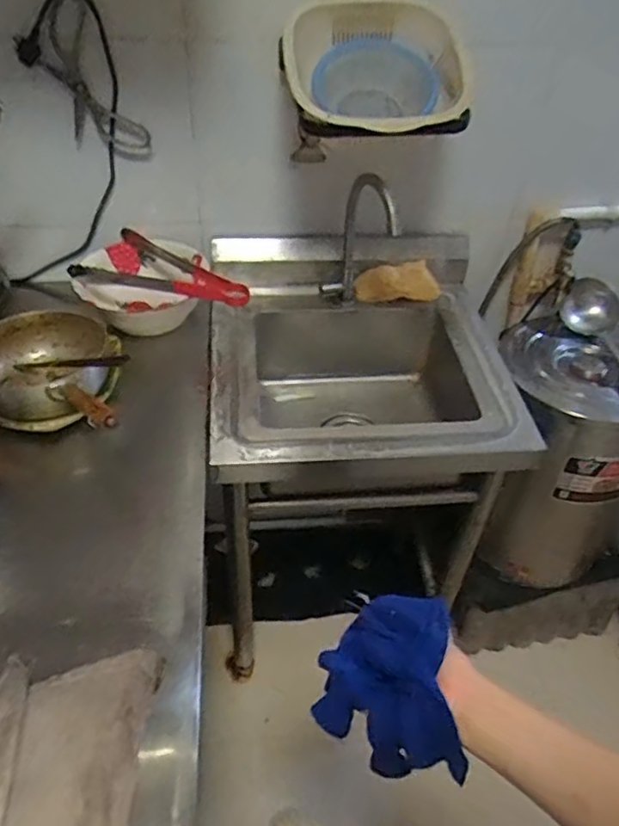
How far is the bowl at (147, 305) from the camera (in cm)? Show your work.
Opposite edges: (80, 262), (208, 262)
Actual size: about 22.8 cm
Apparent size = 208 - 80 = 128 px
Focal length: about 640 px
Depth = focal length * actual size / apparent size = 640 * 22.8 / 128 = 114.0 cm
